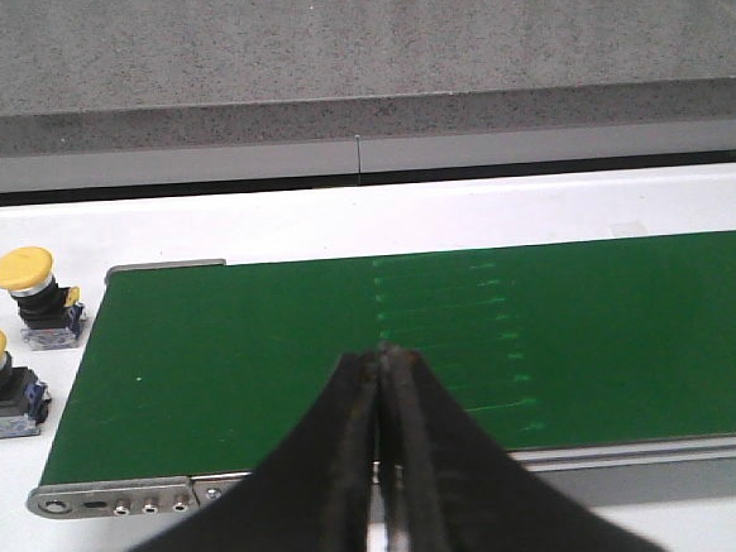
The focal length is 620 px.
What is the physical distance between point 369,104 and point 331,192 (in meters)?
0.097

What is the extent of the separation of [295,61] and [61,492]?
0.402 meters

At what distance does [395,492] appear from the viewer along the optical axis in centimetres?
9.5

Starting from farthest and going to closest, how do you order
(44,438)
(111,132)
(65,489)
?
1. (111,132)
2. (44,438)
3. (65,489)

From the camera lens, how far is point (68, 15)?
0.648 meters

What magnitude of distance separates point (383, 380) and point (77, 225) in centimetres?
52.2

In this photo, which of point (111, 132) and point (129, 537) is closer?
point (129, 537)

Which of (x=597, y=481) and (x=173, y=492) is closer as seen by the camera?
(x=173, y=492)

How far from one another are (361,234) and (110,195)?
0.244 m

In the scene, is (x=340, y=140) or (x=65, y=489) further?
(x=340, y=140)

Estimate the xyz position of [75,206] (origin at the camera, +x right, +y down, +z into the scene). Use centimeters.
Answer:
(-26.9, -6.4, 57.6)

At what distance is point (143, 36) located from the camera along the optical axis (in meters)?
0.610

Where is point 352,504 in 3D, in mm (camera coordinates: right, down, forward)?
(-2, 26, 71)

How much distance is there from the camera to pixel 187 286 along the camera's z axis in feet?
1.336

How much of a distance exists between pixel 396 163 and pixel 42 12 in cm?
42.1

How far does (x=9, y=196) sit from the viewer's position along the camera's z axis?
1.915ft

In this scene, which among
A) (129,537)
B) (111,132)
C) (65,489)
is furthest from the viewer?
(111,132)

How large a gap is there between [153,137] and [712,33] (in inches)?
20.58

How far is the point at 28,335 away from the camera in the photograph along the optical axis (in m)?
0.449

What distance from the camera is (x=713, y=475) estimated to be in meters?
0.376

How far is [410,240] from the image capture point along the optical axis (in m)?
0.529

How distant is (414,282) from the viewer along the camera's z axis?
0.403 meters

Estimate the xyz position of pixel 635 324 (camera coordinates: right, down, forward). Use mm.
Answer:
(159, 28, 371)
